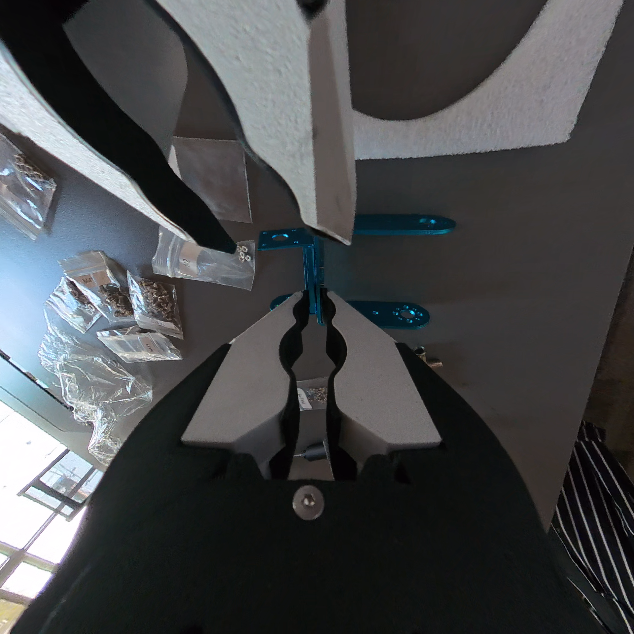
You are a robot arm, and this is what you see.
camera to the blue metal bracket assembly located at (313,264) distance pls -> 13.0 cm
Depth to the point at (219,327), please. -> 21.8 cm
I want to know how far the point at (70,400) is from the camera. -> 31.0 cm
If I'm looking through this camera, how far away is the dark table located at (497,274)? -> 14.5 cm
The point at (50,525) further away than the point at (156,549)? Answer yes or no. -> yes
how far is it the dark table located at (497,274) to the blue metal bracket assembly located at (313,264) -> 10.1 cm
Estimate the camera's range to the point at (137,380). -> 29.2 cm
